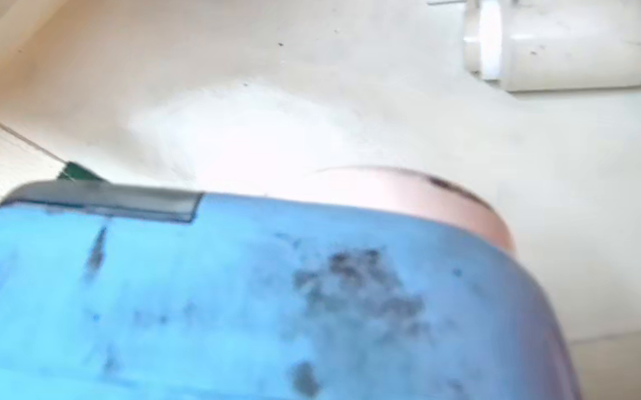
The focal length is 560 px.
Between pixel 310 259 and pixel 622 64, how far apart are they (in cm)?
21.1

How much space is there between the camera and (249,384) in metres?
0.060

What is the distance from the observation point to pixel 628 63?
0.761 feet

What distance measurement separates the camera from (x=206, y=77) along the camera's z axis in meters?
0.275

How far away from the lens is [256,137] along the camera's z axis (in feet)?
0.836

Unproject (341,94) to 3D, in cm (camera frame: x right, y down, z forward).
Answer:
(0.8, -4.7, 26.3)

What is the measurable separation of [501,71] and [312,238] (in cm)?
19.8

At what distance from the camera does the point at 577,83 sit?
241mm

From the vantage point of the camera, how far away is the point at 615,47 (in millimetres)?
229

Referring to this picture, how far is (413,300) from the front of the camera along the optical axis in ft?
0.218

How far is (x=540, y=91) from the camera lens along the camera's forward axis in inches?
9.69

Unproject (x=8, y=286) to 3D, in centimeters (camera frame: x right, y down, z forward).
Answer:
(-3.7, 0.9, 6.3)

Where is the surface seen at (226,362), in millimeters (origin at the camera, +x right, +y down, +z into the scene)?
(-11, 16, 61)

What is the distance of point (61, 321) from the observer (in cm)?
6.2
